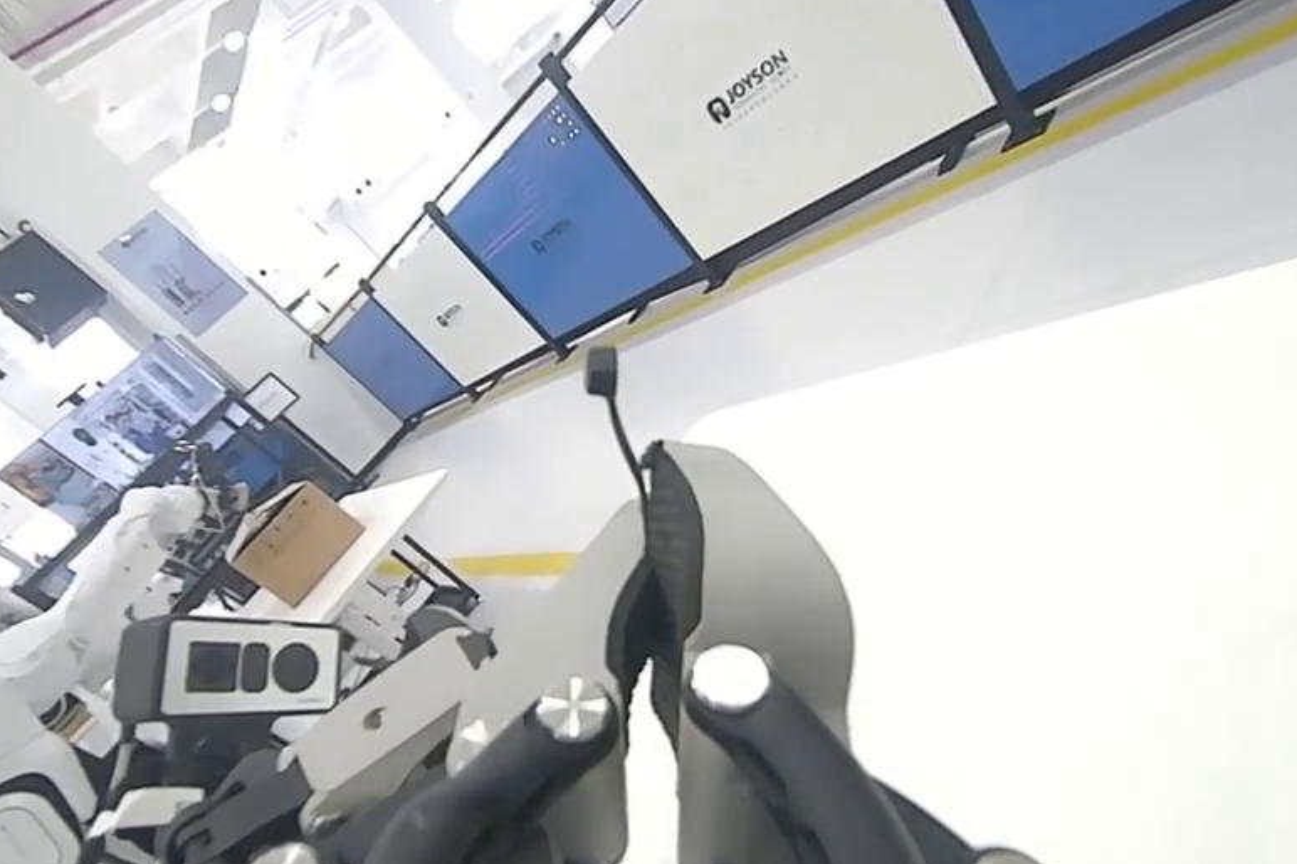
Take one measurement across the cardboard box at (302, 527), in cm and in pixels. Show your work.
Actual span ≈ 23.3 cm
Edge pixels: (252, 581), (330, 498)
Apparent span = √((330 − 252)² + (581 − 498)²) = 114 px
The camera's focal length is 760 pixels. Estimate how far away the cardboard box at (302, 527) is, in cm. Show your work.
Depth = focal length × actual span ÷ apparent span = 760 × 23.3 ÷ 114 = 155.3 cm
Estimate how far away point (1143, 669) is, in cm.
29.0
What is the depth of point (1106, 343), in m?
0.436
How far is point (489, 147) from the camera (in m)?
3.330
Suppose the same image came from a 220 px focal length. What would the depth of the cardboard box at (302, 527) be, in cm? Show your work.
Depth = focal length × actual span ÷ apparent span = 220 × 23.3 ÷ 114 = 45.0 cm
